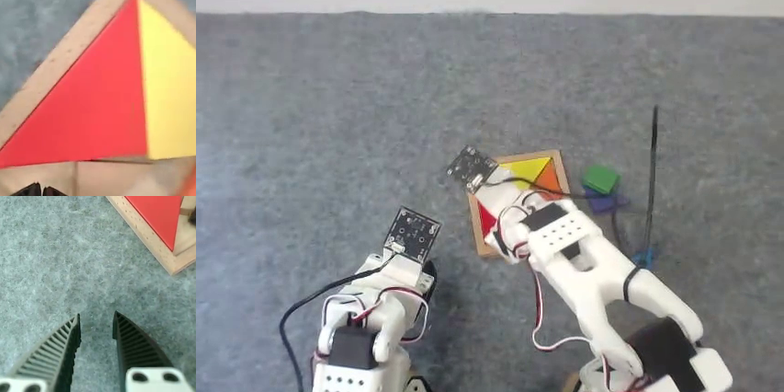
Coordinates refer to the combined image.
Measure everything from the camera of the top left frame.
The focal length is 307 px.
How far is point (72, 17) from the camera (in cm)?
13.9
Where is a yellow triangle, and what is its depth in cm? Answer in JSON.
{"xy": [187, 98], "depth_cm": 14.0}
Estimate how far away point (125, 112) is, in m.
0.137
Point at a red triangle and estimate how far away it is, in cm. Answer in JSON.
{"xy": [92, 112], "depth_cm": 13.5}
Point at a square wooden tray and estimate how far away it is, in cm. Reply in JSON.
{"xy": [45, 72], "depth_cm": 13.3}
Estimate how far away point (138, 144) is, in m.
0.138
